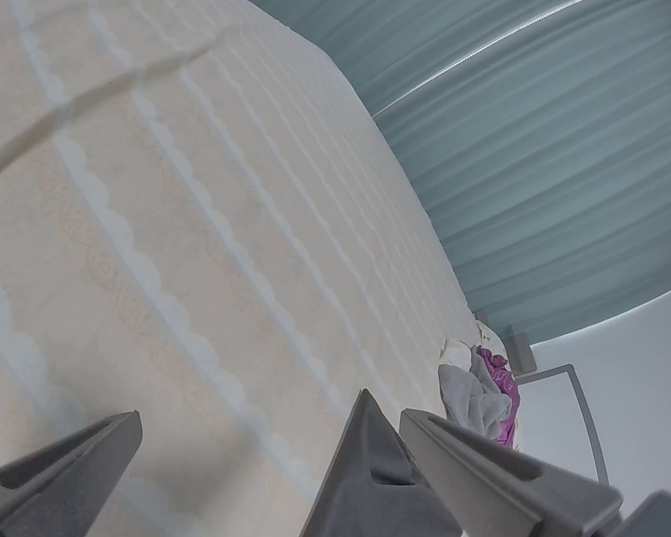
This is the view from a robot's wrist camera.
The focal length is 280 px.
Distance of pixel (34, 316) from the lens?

77 millimeters

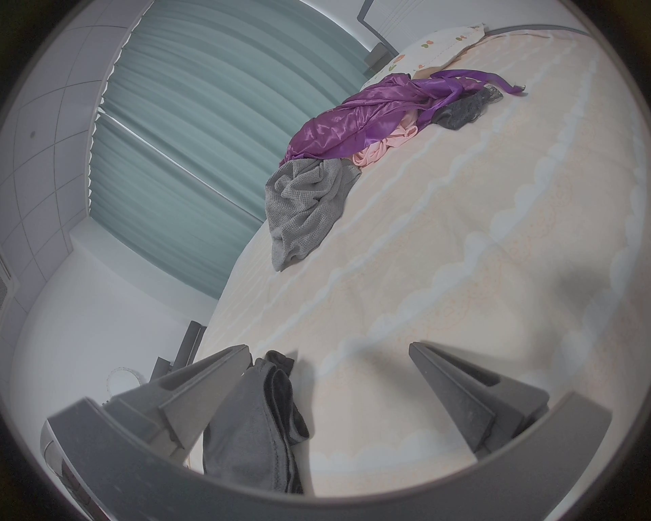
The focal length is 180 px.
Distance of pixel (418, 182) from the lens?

162 millimeters

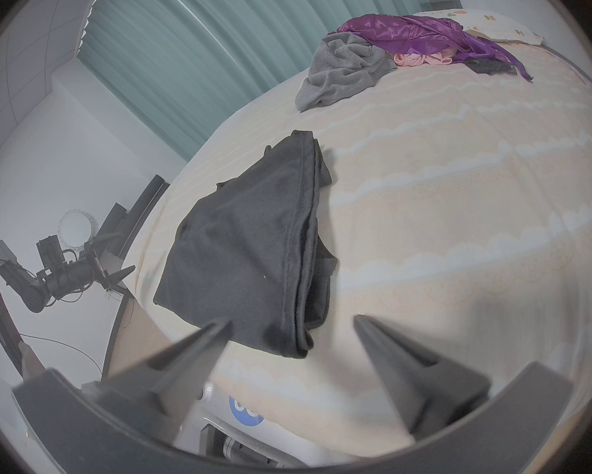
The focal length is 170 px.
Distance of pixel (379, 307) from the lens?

96 millimeters

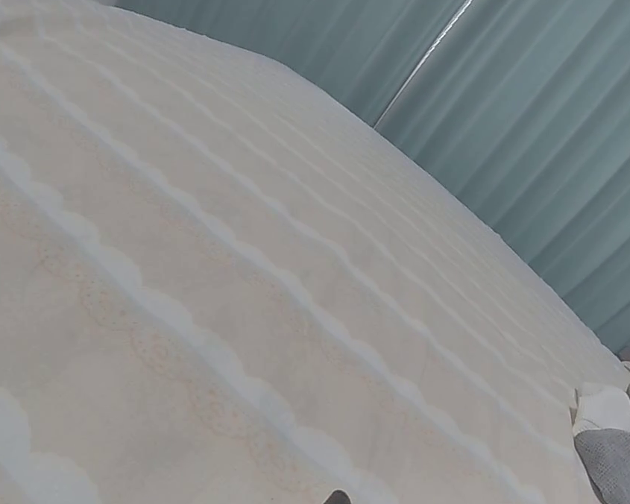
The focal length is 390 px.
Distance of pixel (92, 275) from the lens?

141 millimeters

